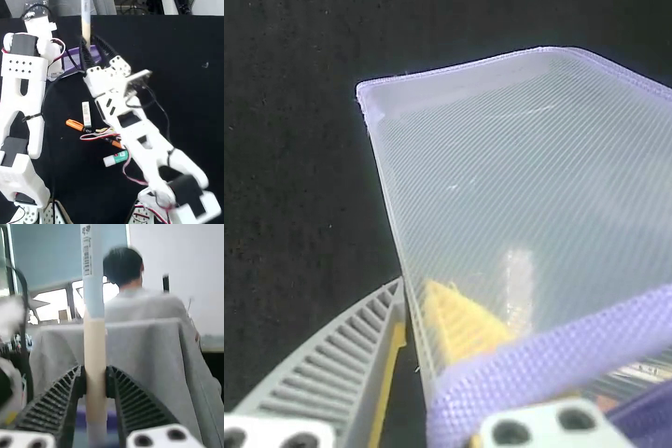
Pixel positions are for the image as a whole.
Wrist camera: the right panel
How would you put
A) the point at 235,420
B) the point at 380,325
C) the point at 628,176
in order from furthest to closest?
1. the point at 628,176
2. the point at 380,325
3. the point at 235,420

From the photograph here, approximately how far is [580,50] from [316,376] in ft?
1.066

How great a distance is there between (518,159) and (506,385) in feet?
0.655

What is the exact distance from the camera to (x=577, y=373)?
0.084 metres

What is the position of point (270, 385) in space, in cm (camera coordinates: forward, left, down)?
(8.8, 3.6, 3.3)

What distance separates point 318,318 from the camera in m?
0.314

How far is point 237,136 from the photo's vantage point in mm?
314

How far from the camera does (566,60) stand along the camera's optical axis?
1.091ft

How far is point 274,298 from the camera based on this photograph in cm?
31.5

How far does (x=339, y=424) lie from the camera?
82mm

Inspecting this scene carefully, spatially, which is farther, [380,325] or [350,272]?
[350,272]

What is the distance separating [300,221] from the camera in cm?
31.4

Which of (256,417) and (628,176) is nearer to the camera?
(256,417)

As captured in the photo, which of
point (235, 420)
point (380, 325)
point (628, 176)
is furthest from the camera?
point (628, 176)

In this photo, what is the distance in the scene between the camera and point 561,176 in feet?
0.823

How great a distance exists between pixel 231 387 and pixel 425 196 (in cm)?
20.7

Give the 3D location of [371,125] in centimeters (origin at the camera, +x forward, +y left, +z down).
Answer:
(31.6, 5.6, -7.3)

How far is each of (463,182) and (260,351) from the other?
19.5cm

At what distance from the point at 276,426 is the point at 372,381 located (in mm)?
25

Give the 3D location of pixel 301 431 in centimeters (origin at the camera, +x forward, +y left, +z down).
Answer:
(7.4, 2.5, 3.6)

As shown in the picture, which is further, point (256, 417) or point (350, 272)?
point (350, 272)

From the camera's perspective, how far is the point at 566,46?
0.333 meters

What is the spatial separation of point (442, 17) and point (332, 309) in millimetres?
237
